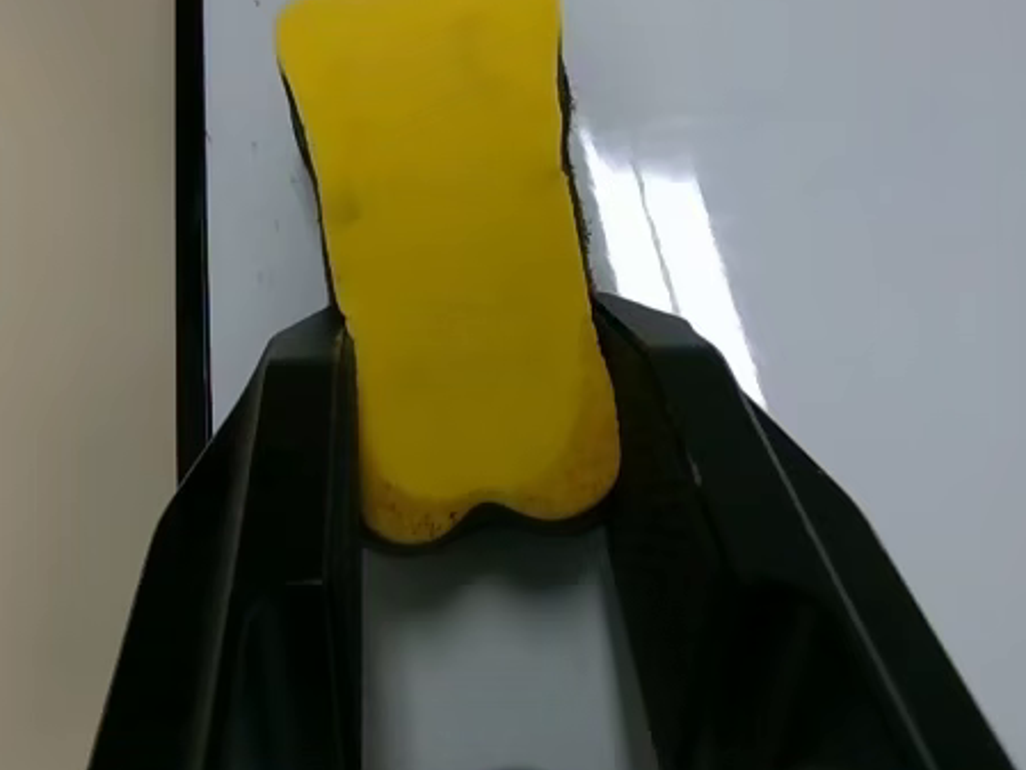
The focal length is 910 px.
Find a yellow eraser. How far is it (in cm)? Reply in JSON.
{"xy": [423, 83], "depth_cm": 10.1}
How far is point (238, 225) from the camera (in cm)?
11.6
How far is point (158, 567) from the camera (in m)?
0.065
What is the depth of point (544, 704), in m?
0.090
